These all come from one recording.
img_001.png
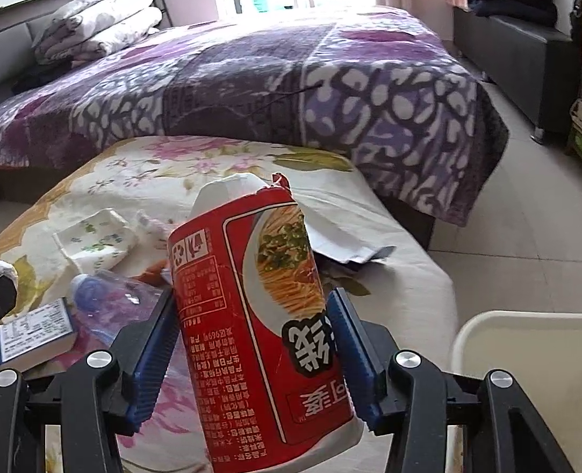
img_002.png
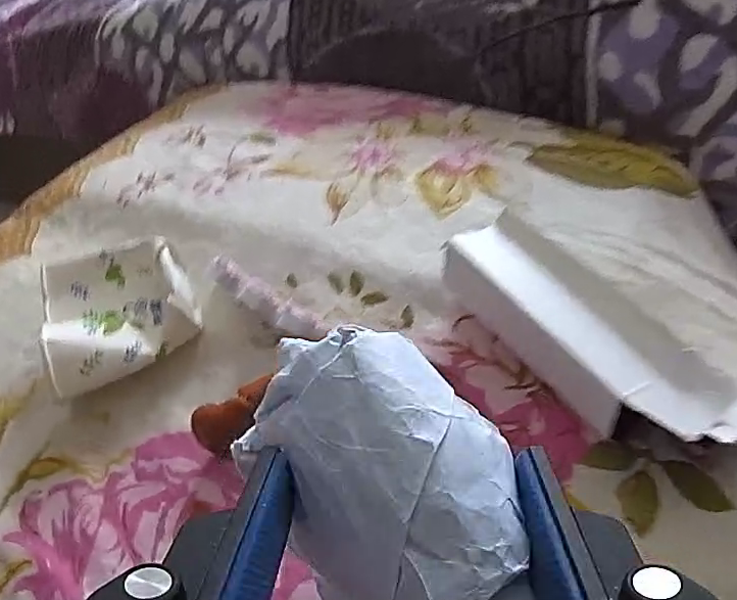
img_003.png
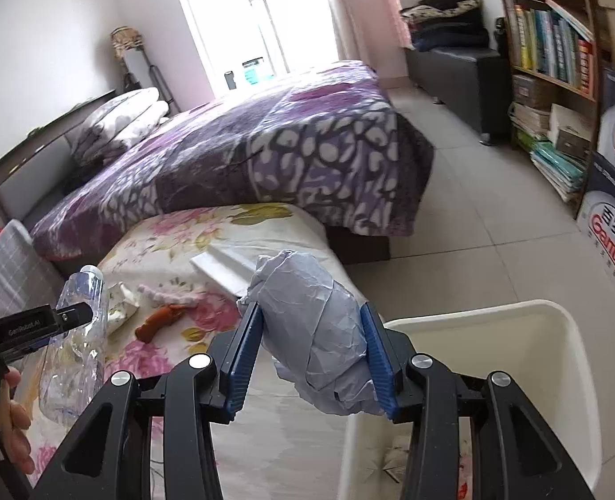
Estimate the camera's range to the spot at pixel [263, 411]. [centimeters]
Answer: Roughly 21.1 centimeters from the viewpoint.
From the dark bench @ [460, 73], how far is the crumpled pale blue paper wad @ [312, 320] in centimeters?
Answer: Around 127.5 centimeters, point to point.
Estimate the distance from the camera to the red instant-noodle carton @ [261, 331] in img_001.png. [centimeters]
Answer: That's 8.9 centimeters.
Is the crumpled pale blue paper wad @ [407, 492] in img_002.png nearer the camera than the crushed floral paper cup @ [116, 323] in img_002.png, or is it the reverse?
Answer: It looks like the crumpled pale blue paper wad is nearer.
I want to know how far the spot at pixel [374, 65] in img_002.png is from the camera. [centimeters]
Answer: I'd say 48.8 centimeters.
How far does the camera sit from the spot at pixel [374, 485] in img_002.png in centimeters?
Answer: Roughly 10.8 centimeters.
